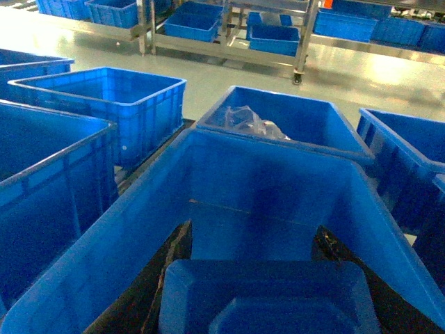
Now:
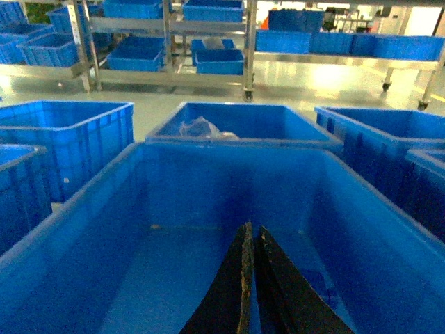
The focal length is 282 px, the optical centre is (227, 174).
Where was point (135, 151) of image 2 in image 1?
[187, 137]
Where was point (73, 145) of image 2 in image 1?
[133, 118]
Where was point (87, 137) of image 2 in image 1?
[145, 112]
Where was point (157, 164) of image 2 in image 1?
[203, 150]
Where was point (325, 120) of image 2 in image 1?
[367, 125]
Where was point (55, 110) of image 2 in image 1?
[118, 78]
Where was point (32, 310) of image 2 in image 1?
[113, 255]
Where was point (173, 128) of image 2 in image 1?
[220, 112]
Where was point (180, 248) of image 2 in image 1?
[212, 224]
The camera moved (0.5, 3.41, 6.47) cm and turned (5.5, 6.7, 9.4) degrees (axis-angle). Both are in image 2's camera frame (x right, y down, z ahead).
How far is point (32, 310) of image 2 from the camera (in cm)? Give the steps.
In image 1: (113, 255)
Lens distortion: small
Corrected for the turn = (113, 255) rotated by (-5.5, -6.7, -9.4) degrees = (86, 313)
Parallax in x = 86 - 32 = 54 px
Pixels from centre = 86 - 227 = -141 px
Depth = (focal length · move right - pixels from centre · move ahead) / parallax = (282 · 0.5 - (-141) · 6.47) / 54 = (141 - (-912.27)) / 54 = 1053.27 / 54 = 19.5 cm
